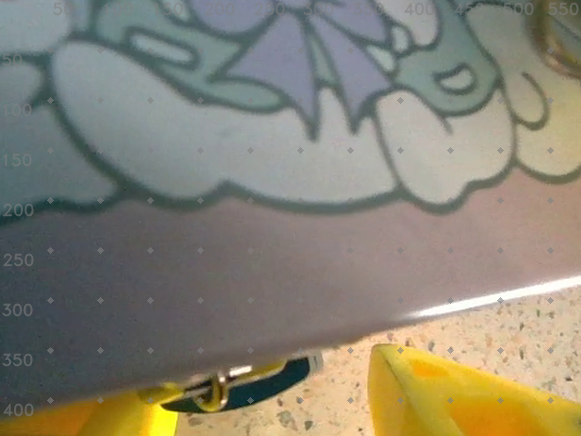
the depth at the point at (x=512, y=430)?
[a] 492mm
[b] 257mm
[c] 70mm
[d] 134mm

[c] 70mm

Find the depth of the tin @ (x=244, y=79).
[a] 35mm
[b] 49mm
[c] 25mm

[a] 35mm

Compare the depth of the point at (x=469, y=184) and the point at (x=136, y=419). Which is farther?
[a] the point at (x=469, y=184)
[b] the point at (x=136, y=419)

[b] the point at (x=136, y=419)

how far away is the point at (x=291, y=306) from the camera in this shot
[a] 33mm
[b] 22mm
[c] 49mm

[a] 33mm

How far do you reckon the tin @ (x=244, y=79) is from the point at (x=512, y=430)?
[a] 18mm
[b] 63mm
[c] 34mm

[b] 63mm

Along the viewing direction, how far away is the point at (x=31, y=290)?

25mm

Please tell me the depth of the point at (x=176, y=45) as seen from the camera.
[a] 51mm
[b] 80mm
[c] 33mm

[c] 33mm

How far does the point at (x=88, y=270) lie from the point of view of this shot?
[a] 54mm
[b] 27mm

[b] 27mm

